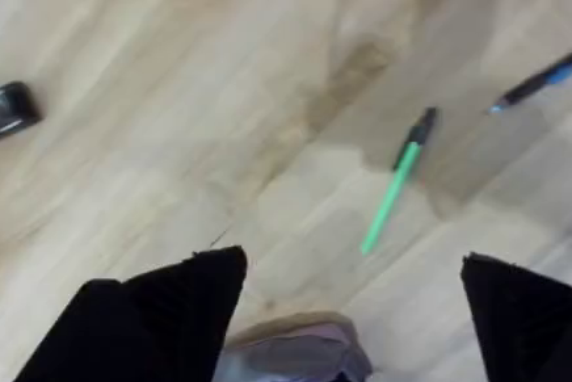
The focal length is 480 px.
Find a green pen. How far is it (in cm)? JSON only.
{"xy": [417, 135], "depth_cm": 41.8}
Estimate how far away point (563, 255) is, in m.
0.44
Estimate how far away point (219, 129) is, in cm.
44.4
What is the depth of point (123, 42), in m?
0.43
